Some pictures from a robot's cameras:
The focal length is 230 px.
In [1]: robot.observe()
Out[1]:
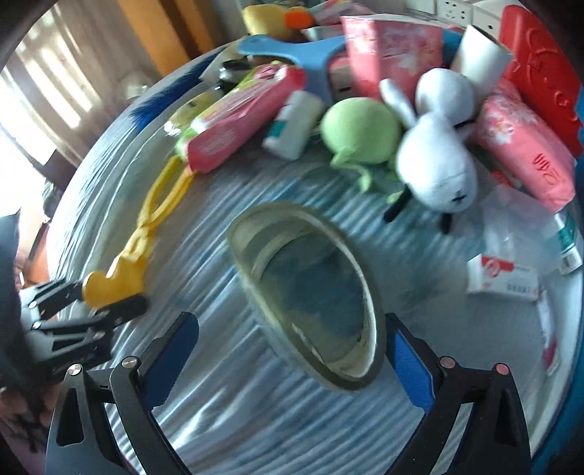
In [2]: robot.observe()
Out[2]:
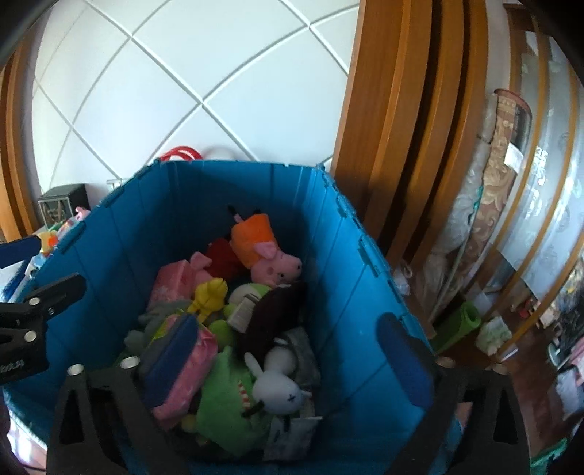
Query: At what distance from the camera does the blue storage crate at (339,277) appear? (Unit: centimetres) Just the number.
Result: 30.2
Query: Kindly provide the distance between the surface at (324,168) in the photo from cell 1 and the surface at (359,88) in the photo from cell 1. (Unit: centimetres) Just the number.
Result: 7.8
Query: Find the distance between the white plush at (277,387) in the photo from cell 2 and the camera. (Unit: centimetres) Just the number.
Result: 23.6
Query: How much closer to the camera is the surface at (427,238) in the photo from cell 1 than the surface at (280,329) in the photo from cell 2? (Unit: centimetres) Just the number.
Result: 20.8
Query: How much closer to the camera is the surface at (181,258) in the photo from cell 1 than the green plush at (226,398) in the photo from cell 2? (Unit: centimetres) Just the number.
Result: 4.8
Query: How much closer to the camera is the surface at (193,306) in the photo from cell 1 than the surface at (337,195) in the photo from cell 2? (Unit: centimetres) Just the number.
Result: 19.3
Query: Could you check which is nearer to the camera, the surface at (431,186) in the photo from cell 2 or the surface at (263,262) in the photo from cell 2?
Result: surface at (263,262) in the photo from cell 2
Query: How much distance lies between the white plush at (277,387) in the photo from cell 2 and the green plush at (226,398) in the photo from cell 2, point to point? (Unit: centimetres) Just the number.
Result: 6.7
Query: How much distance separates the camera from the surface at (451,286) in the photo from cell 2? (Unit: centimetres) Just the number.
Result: 85.3
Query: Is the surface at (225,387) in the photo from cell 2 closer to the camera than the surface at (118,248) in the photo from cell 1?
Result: Nope.
